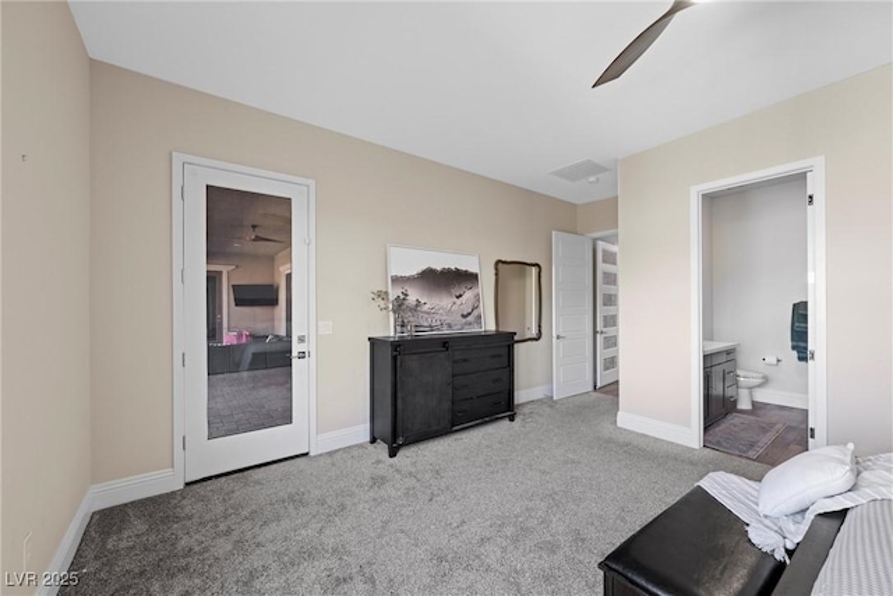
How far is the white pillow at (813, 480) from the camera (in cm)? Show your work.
Edges: (757, 501), (855, 459)
Actual size ≈ 39.8 cm
Size in pixels = √((855 − 757)² + (501 − 459)²) = 107 px
Focal length ≈ 380 px
Distance = focal length × actual size ÷ size in pixels = 380 × 39.8 ÷ 107 = 141.3 cm
